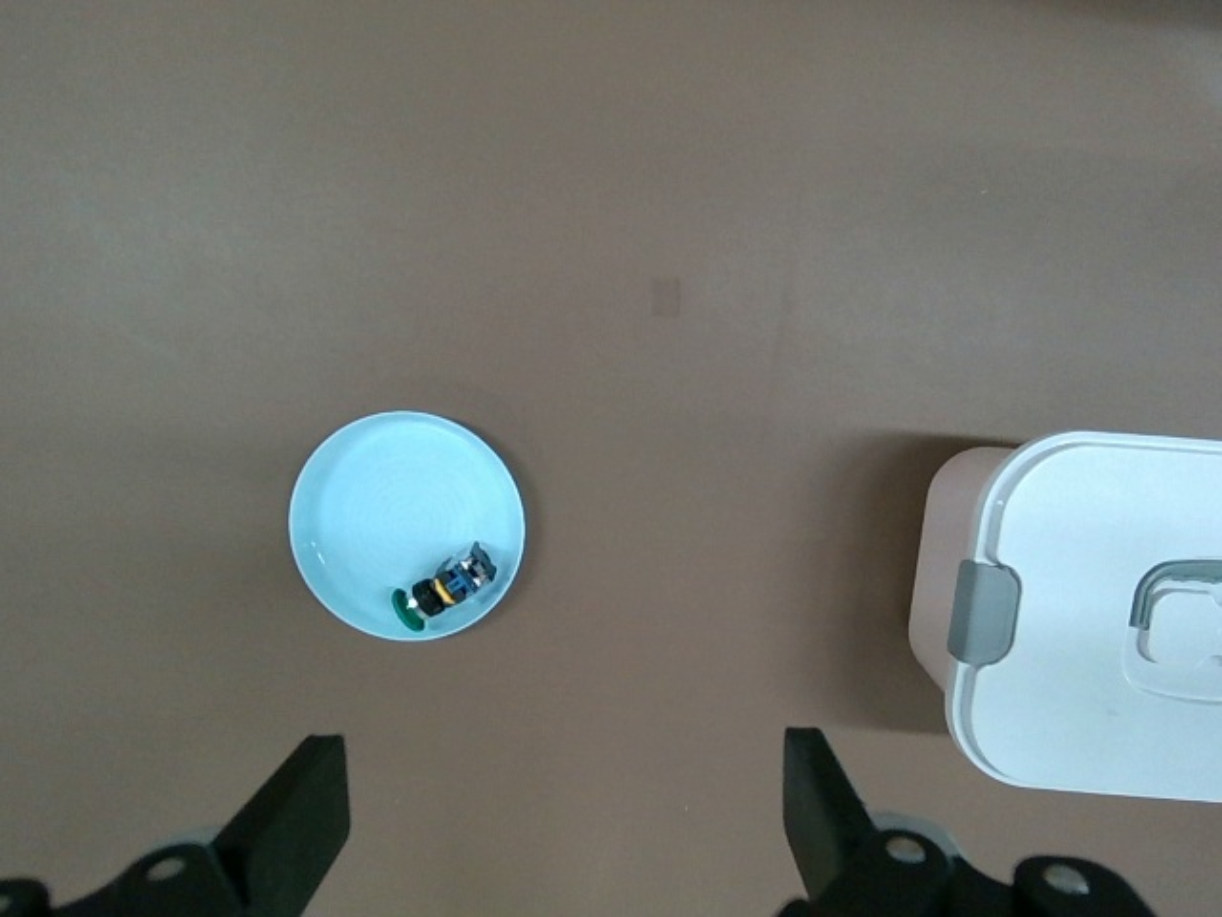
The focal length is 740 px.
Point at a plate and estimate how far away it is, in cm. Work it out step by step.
Location: (373, 497)
Endpoints: (289, 526), (526, 526)
Size in the image = 526 - 289 = 237 px
True size: about 18.7 cm
Depth = focal length * true size / size in the image = 740 * 18.7 / 237 = 58.4 cm
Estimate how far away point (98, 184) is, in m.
0.558
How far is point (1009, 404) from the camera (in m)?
0.595
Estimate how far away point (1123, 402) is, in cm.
59.7
